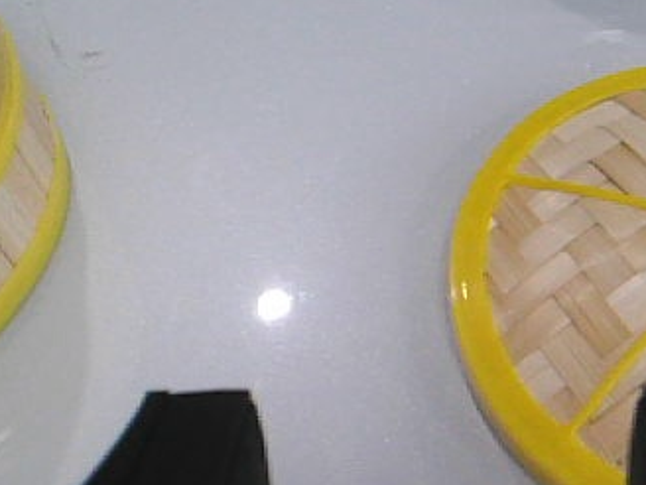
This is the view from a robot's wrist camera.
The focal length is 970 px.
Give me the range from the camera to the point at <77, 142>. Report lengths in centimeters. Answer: about 46.9cm
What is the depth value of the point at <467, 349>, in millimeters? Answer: about 356mm
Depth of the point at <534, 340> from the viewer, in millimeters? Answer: about 348mm
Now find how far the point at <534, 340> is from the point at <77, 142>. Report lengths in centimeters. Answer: about 24.0cm
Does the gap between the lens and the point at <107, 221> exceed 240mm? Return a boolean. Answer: true
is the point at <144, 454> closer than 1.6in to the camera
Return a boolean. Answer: false
